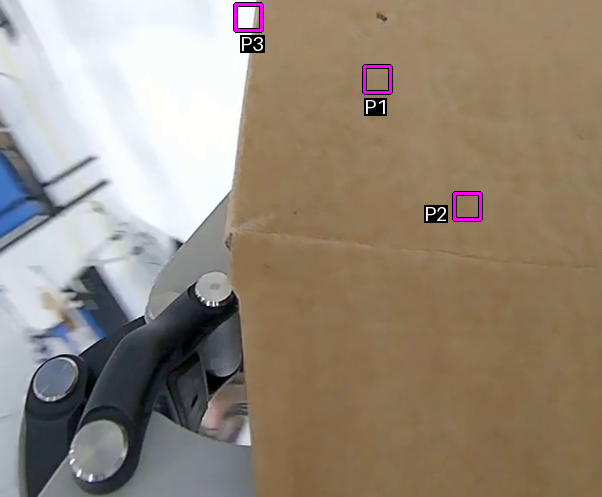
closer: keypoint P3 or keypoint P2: keypoint P2
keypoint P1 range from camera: 7.1 centimetres
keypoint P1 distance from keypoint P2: 2.7 centimetres
